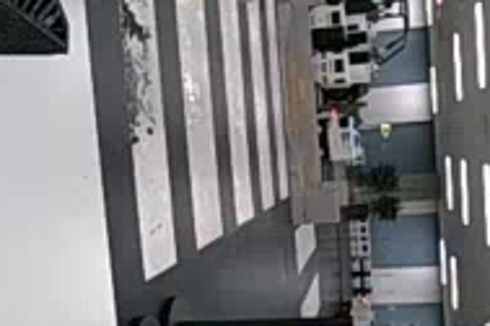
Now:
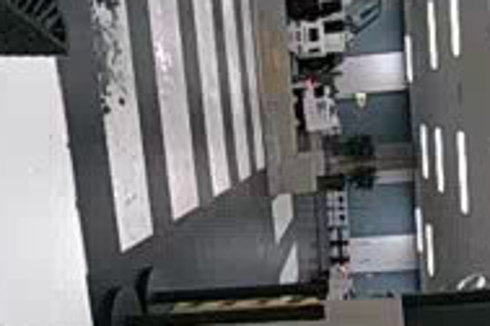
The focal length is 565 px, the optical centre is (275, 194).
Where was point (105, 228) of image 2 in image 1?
[130, 259]
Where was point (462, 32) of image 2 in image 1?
[488, 64]
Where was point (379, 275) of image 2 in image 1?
[402, 308]
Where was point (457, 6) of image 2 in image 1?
[483, 39]
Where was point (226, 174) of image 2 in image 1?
[250, 204]
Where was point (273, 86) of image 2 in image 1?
[298, 116]
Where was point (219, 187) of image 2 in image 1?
[242, 217]
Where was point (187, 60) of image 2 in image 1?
[215, 91]
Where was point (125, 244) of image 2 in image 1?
[149, 274]
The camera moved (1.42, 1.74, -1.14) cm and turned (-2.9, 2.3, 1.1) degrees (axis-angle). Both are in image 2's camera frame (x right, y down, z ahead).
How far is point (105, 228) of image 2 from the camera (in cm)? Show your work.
Same point in image 1: (130, 259)
Lens distortion: small
Corrected for the turn = (130, 259) rotated by (2.9, -2.3, -1.1) degrees = (107, 234)
Shift in y = 234 - 228 = 6 px, too small to triangulate
Depth ~ 236.5 cm
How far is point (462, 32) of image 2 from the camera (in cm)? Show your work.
Same point in image 1: (488, 64)
Lens distortion: small
Corrected for the turn = (488, 64) rotated by (2.9, -2.3, -1.1) degrees = (462, 32)
Shift in x = 462 - 462 = 0 px, too small to triangulate
Depth ~ 783.6 cm
